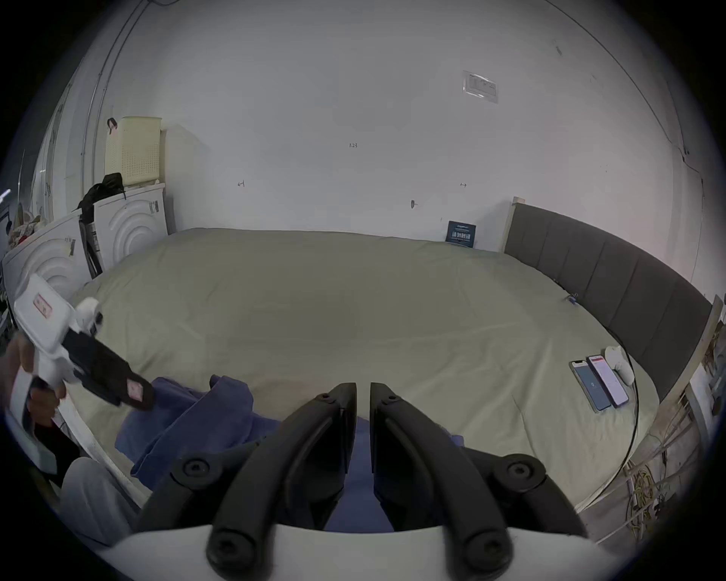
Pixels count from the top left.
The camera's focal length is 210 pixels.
Looking at point [346, 215] and point [353, 288], what sits nearer the lens is point [353, 288].
From the viewpoint of this photo, point [518, 413] is 23.4 centimetres away.
Point [206, 367] appears at a camera distance of 26.4 centimetres.
The distance from point [494, 213] to point [518, 413] is 116.8 centimetres.
The depth of point [492, 391] is 27.5 centimetres.
The camera is separated from point [494, 213] by 105.5 centimetres.
